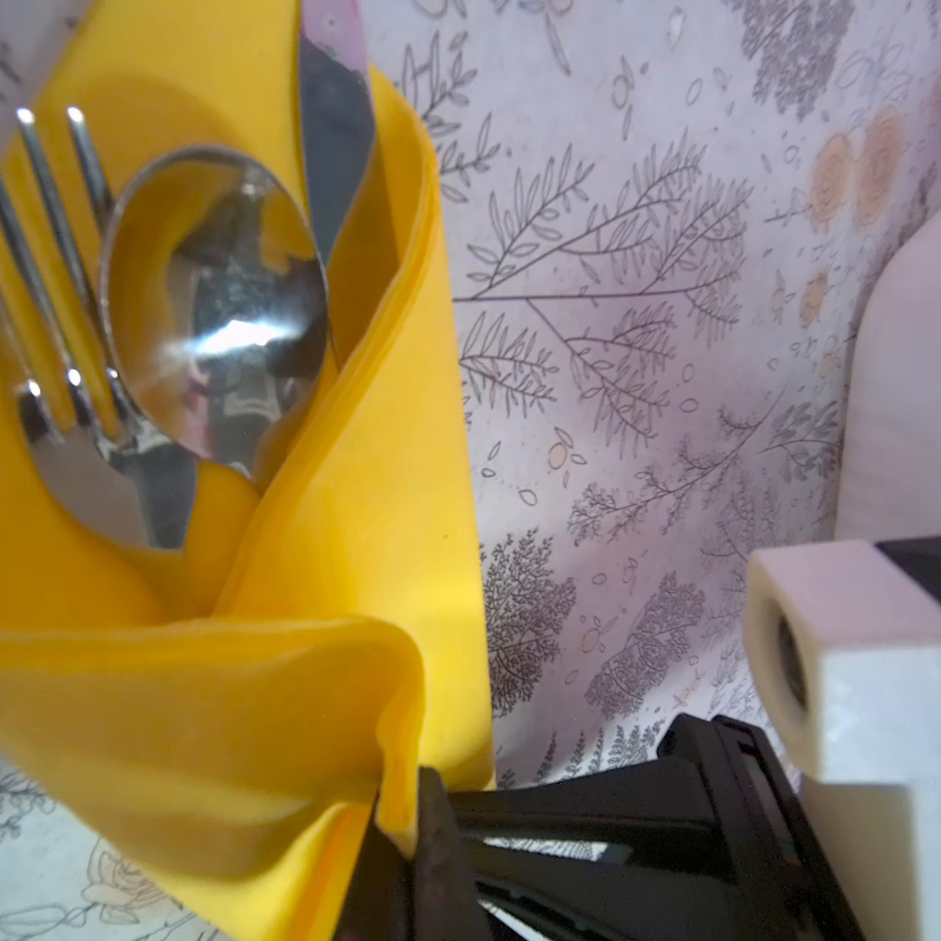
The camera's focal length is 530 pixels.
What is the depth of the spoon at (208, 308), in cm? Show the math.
Physical size ~ 4.2 cm
Endpoints: (154, 422), (273, 176)
Apparent size = sqrt((273 - 154)**2 + (422 - 176)**2) = 273 px
Distance from the camera = focal length * physical size / apparent size = 530 * 4.2 / 273 = 8.2 cm
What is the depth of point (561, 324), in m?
0.14
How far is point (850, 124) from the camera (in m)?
0.19
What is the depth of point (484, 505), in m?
0.14
